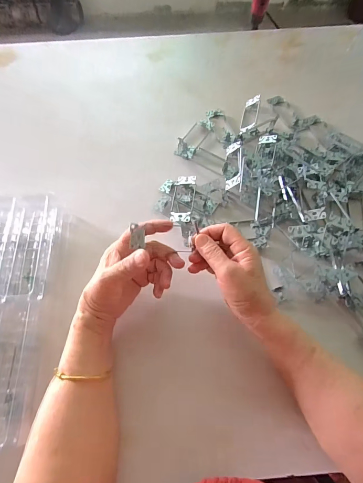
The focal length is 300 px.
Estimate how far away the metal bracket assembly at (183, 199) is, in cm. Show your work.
Endpoints: (186, 176), (179, 224)
True size ≈ 8.6 cm
Size in pixels = √((186 − 179)² + (224 − 176)²) = 49 px
Distance from the camera = focal length × true size / size in pixels = 300 × 8.6 / 49 = 52.7 cm
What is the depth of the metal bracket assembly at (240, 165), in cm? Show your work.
Endpoints: (240, 139), (239, 191)
True size ≈ 9.4 cm
Size in pixels = √((240 − 239)² + (191 − 139)²) = 52 px
Distance from the camera = focal length × true size / size in pixels = 300 × 9.4 / 52 = 54.2 cm
